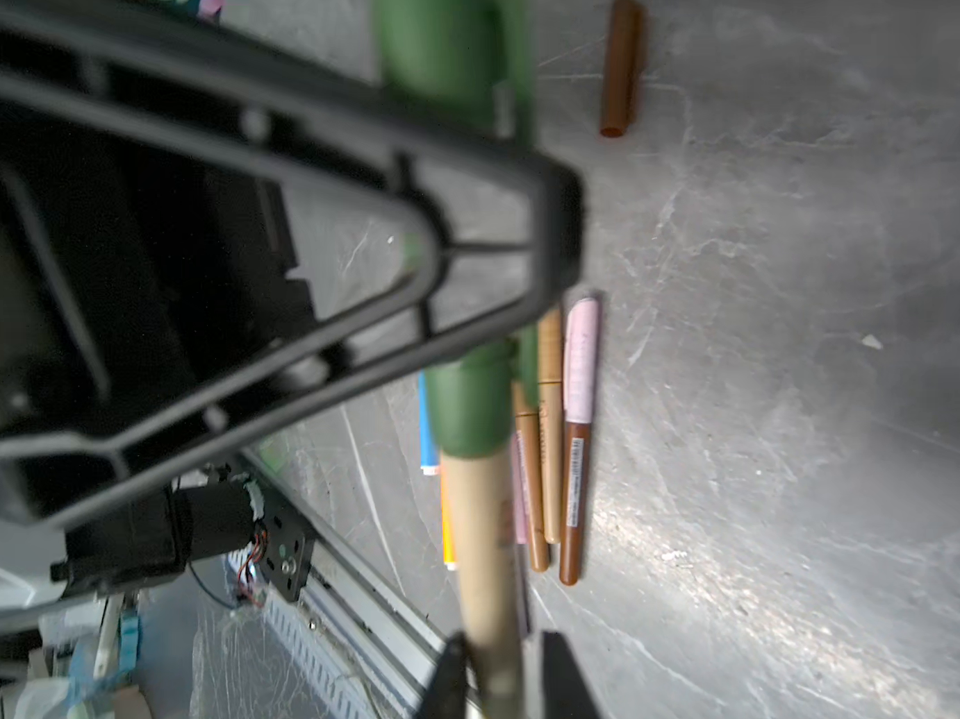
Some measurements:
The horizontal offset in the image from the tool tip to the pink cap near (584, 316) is 4.5cm right.
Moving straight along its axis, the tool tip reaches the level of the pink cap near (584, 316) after 16.0cm.
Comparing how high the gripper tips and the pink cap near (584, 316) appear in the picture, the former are lower.
